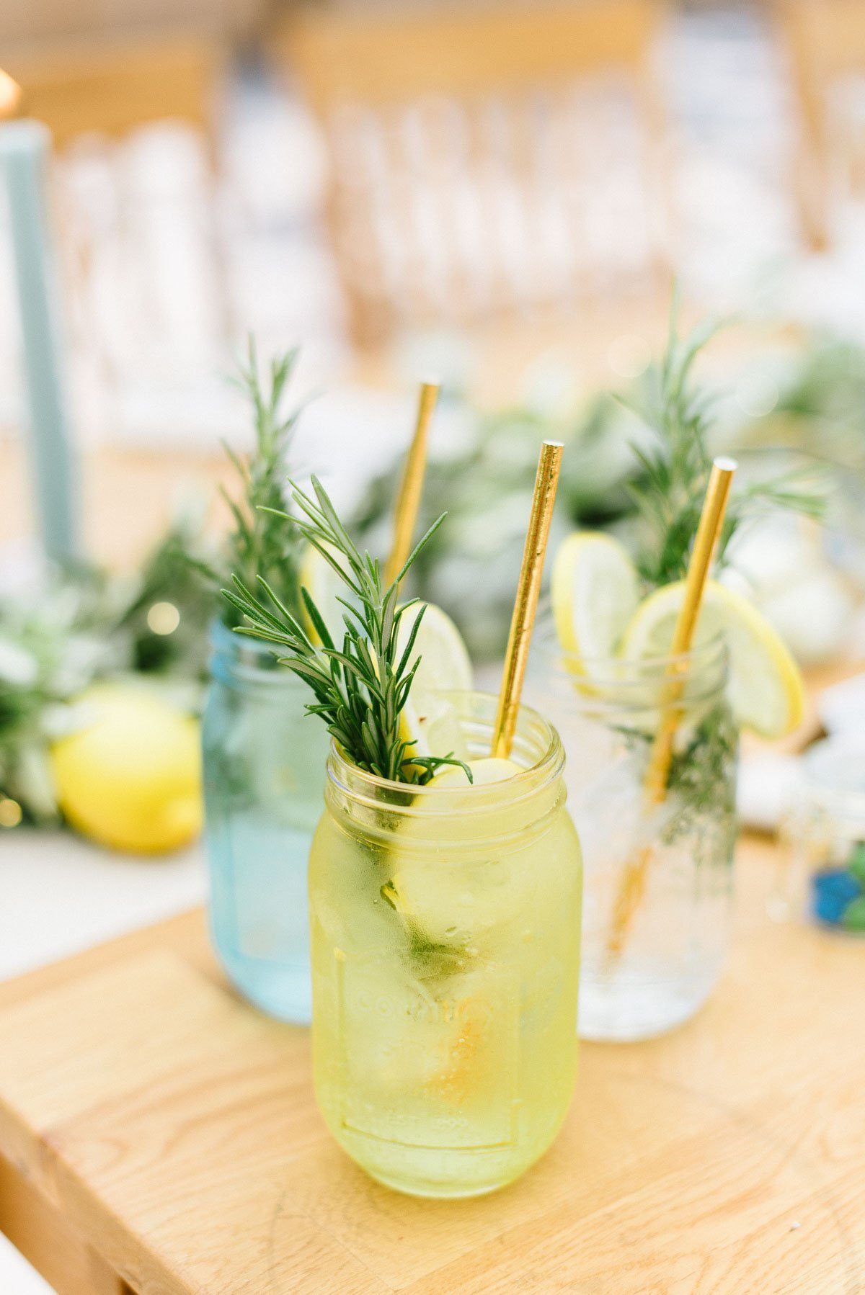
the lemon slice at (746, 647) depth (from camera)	28.4 inches
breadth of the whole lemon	2.3 inches
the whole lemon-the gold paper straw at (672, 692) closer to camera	the gold paper straw
